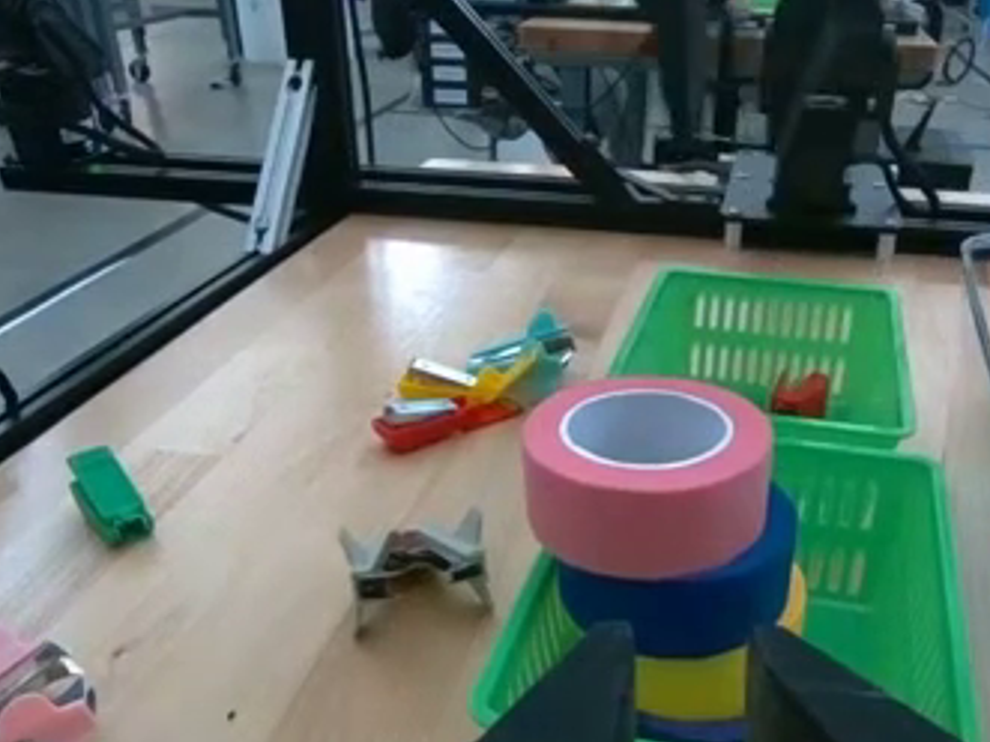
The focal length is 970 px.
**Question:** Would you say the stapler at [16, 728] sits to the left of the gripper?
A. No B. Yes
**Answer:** B

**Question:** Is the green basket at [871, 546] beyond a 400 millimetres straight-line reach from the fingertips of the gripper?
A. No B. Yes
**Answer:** A

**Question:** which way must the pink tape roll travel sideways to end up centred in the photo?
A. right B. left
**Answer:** B

